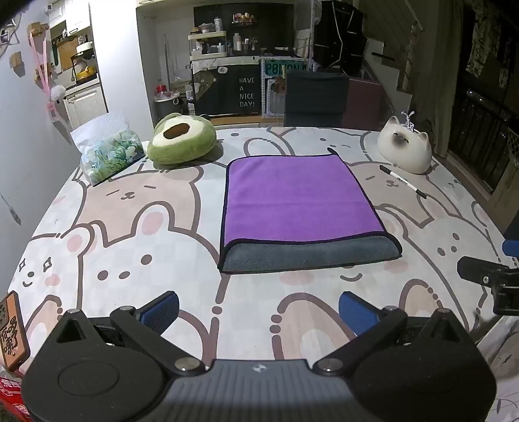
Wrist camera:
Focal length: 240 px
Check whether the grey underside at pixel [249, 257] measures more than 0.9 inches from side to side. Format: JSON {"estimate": true}
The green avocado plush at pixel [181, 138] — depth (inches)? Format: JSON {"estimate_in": 19.9}
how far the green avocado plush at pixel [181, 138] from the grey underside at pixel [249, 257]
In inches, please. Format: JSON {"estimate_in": 13.4}
